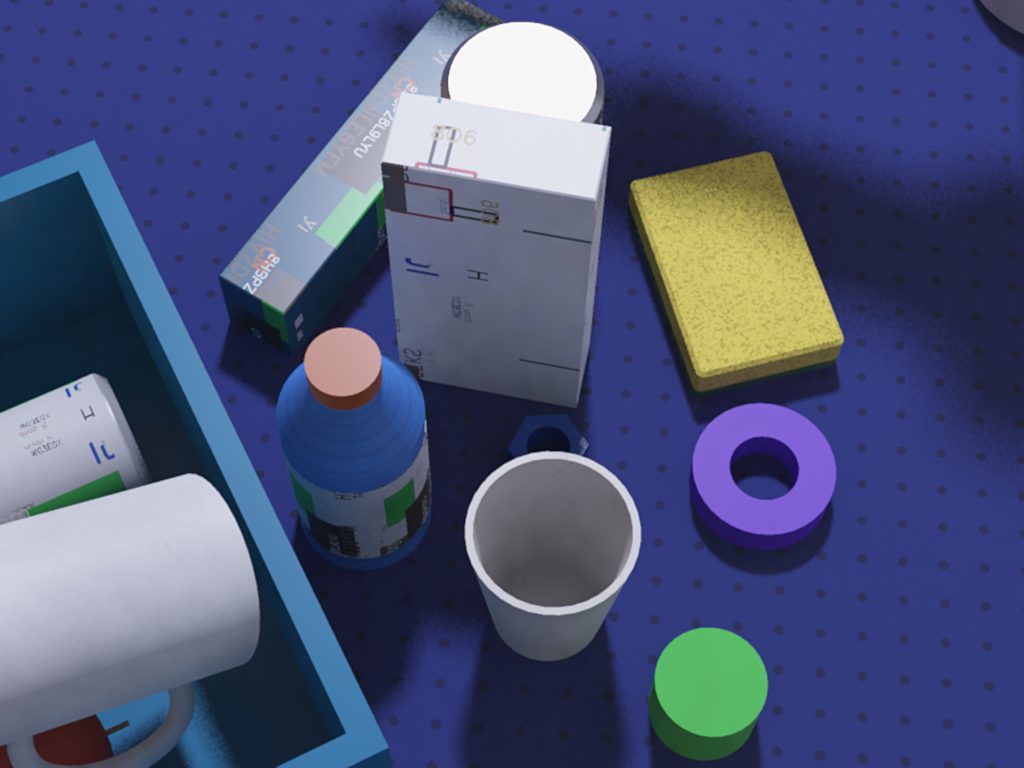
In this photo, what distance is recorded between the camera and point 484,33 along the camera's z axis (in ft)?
2.79

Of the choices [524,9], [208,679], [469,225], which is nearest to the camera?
[469,225]

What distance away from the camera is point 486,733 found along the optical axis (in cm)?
81.7

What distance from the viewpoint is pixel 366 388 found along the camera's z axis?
2.382 feet

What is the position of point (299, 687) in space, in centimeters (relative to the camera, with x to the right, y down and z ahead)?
(-9.4, 13.4, 82.2)

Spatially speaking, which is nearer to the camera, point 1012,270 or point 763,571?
point 763,571

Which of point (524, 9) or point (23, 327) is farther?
point (524, 9)

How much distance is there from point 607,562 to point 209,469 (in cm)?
18.1

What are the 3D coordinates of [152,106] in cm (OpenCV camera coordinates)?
(-18.5, -14.3, 96.2)

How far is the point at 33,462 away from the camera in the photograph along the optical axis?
2.618 ft

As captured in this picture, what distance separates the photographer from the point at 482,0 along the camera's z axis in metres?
0.99

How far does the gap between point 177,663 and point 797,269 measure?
0.36 metres

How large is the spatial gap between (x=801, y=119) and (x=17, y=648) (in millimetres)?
500

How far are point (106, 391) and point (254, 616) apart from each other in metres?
0.16

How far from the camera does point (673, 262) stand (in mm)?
895

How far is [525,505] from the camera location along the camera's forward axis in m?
0.80

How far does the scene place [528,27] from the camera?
2.791 ft
